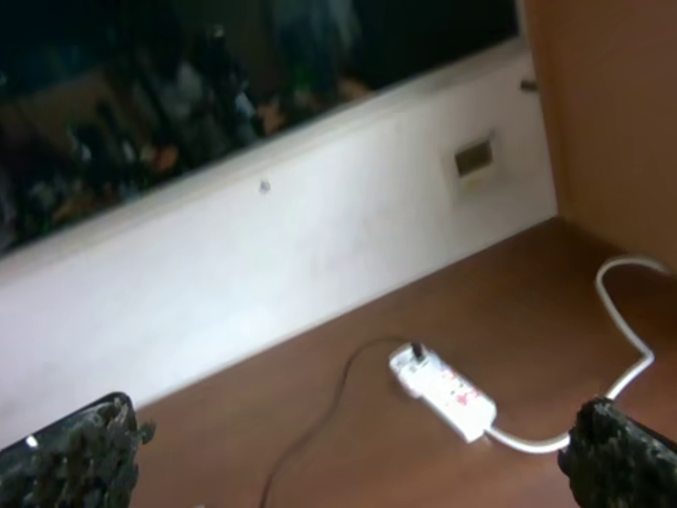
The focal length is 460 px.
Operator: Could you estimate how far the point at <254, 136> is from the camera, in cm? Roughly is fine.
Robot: Looks like 87 cm.
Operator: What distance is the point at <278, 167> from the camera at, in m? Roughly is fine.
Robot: About 0.85 m from the camera.
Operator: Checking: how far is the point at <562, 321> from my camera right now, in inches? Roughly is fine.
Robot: Around 30 in.
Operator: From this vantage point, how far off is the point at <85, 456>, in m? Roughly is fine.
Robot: 0.08 m from the camera.
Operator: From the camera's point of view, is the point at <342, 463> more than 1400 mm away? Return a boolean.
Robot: False
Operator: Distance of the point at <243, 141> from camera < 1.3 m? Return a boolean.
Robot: True
